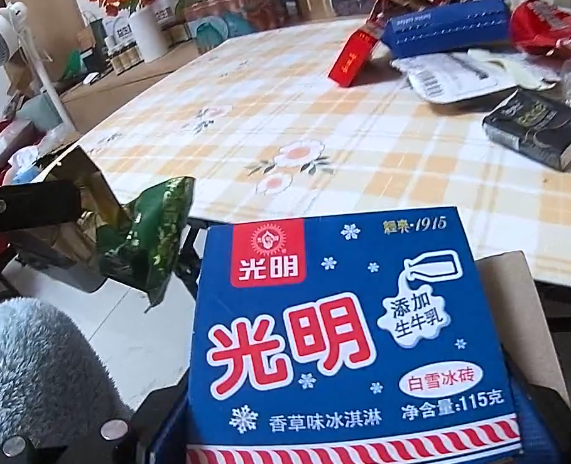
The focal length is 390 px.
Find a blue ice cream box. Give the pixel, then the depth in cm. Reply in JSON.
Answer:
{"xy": [347, 339], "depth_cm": 9.5}

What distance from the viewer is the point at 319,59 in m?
0.473

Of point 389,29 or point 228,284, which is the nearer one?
point 228,284

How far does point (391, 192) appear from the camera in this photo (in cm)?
22.4

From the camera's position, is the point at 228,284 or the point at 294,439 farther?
the point at 228,284

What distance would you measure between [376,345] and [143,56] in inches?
55.51

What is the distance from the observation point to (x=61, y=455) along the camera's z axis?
0.069 metres

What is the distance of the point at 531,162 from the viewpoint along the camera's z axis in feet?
0.679

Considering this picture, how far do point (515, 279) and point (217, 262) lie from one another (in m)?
0.095

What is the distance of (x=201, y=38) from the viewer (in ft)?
2.968

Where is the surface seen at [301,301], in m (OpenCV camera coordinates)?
(0.004, 0.019, 0.104)

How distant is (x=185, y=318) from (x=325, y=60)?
67.4 centimetres

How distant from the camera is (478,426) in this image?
0.075 meters

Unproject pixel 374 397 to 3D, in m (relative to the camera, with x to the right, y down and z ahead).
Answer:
(0.020, 0.040, 0.085)

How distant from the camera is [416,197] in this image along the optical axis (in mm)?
214

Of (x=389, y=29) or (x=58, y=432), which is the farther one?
(x=389, y=29)

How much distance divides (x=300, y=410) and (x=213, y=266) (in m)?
0.050

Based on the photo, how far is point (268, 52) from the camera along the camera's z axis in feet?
1.910
